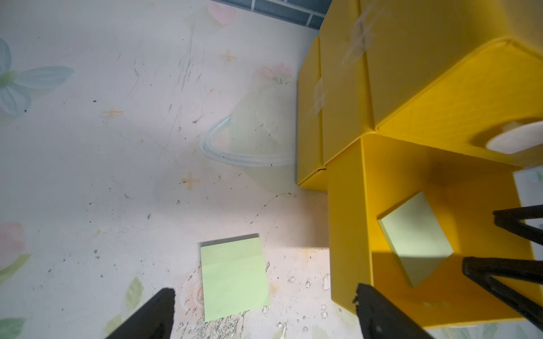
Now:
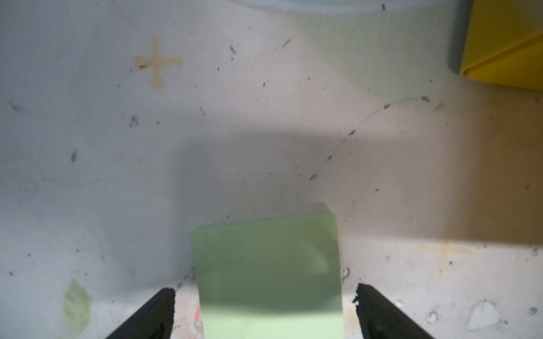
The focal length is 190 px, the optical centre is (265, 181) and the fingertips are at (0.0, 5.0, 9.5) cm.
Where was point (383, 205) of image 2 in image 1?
[279, 233]
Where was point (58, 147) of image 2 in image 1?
[142, 213]
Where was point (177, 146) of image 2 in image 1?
[196, 211]
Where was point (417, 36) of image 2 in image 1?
[283, 173]
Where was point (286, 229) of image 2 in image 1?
[241, 244]
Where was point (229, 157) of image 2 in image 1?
[217, 215]
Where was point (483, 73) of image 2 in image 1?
[303, 185]
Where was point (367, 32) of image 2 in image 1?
[267, 172]
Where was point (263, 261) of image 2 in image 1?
[231, 259]
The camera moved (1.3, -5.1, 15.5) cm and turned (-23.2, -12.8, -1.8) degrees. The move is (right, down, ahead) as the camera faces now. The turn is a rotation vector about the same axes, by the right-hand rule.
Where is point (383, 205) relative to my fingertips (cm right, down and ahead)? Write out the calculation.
Match in image 1: (279, 233)
Lens distortion: small
With the camera's turn undone = (279, 233) rotated by (23.2, 12.8, 1.8) degrees = (322, 156)
Disparity in x = 322 - 383 = -61 px
Pixels from centre = 322 - 265 = 57 px
Depth = (focal length × move right - pixels from centre × move ahead) / disparity = (190 × 1.3 - 57 × 15.5) / (-61) = (247 - 883.5) / (-61) = -636.5 / (-61) = 10.4 cm
Right of the camera = (x - centre x) × depth / focal length = (383 - 265) × 10.4 / 190 = 6.5 cm
Down from the camera = (y - centre y) × depth / focal length = (205 - 181) × 10.4 / 190 = 1.3 cm
From the fingertips = (right, down, depth) - fingertips = (6.5, 1.3, 10.4) - (0.0, 5.0, 9.5) = (6.5, -3.7, 0.9) cm
Would closing now pinch that exact spot? no
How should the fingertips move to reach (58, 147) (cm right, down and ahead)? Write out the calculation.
Match in image 1: (142, 213)
Lens distortion: small
With the camera's turn undone = (142, 213) rotated by (23.2, 12.8, 1.8) degrees = (194, 132)
Disparity in x = 194 - 58 = 136 px
Pixels from centre = 194 - 265 = -71 px
Depth = (focal length × move right - pixels from centre × move ahead) / disparity = (190 × 1.3 - (-71) × 15.5) / 136 = (247 - (-1100.5)) / 136 = 1347.5 / 136 = 9.9 cm
Right of the camera = (x - centre x) × depth / focal length = (58 - 265) × 9.9 / 190 = -10.8 cm
Down from the camera = (y - centre y) × depth / focal length = (147 - 181) × 9.9 / 190 = -1.8 cm
From the fingertips = (right, down, depth) - fingertips = (-10.8, -1.8, 9.9) - (0.0, 5.0, 9.5) = (-10.8, -6.8, 0.4) cm
Would closing now pinch that exact spot? no
